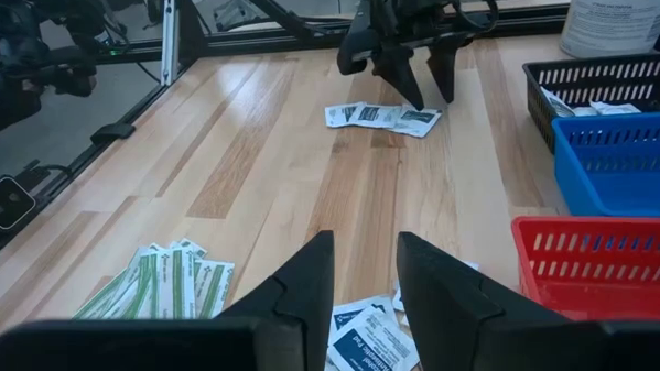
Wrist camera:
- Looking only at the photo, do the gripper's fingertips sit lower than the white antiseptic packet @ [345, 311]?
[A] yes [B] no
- [B]
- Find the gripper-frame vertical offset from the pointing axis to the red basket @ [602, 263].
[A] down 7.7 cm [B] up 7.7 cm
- [A]
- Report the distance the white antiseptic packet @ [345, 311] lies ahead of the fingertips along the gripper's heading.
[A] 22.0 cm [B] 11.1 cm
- [B]
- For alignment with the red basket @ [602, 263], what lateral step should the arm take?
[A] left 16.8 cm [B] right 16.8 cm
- [B]
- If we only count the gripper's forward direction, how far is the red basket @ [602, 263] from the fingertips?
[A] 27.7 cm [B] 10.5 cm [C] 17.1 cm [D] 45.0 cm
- [B]
